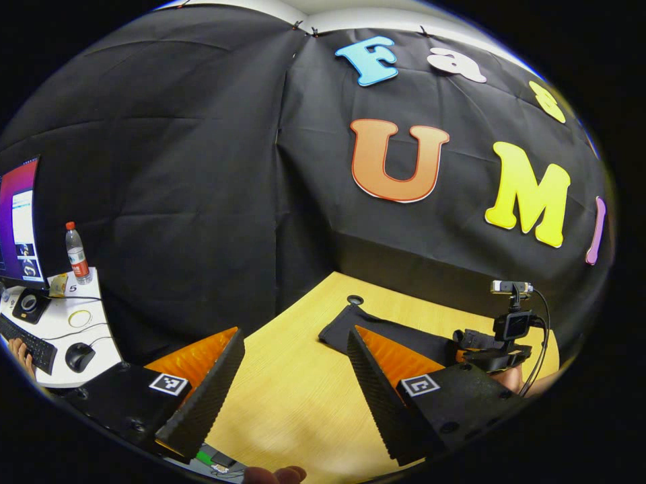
Given 10 in, is the spot at <188, 200> nearer the camera than that? (Y/N) -> N
Which is at less depth: the spot at <118, 261> or the spot at <276, 89>? -> The spot at <118, 261>
Which is nearer to us in this shot, the spot at <147, 136> or the spot at <439, 117>? -> The spot at <147, 136>
Estimate, in the real 3D scene, the distance from the spot at <170, 140> to the spot at <147, 136>. -> 3.2 in
What's the camera's distance to the spot at <317, 298>? -> 24.0 in
What's the z-distance of the spot at <170, 140> from the camera? -> 17.8 in
